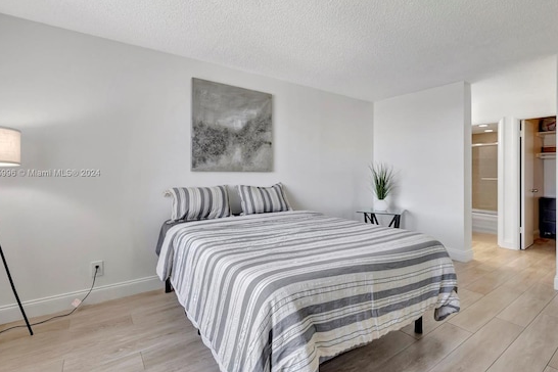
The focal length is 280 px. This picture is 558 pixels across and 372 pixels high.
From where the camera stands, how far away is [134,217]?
2.80 meters

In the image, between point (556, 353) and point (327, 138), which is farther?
point (327, 138)

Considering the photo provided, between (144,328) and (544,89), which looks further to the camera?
(544,89)

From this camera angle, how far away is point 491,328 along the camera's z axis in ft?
6.63

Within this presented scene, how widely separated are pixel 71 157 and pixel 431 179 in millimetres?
4201

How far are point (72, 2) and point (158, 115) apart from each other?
3.47 feet

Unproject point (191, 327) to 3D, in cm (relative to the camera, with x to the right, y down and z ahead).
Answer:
(-64, 106, 219)

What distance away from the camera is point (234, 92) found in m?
3.27

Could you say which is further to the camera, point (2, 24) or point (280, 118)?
point (280, 118)

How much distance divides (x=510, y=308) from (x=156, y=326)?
2904 mm

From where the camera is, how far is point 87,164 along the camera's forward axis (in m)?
2.58

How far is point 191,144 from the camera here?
3048mm

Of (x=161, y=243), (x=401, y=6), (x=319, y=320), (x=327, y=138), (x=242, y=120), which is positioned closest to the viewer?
(x=319, y=320)

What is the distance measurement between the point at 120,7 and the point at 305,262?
7.41ft

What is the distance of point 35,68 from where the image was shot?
2.36m

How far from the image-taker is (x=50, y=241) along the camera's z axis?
2.48 meters

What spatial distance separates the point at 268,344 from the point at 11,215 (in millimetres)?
2387

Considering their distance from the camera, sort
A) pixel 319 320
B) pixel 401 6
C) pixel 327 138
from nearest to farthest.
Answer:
pixel 319 320, pixel 401 6, pixel 327 138

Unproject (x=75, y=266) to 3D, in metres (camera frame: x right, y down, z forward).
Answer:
(-1.75, 0.69, 2.57)

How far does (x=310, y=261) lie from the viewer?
1512 mm

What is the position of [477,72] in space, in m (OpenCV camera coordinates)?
(2.35, -1.35, 3.09)

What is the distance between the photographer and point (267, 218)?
278 cm

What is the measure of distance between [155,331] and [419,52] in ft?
11.1
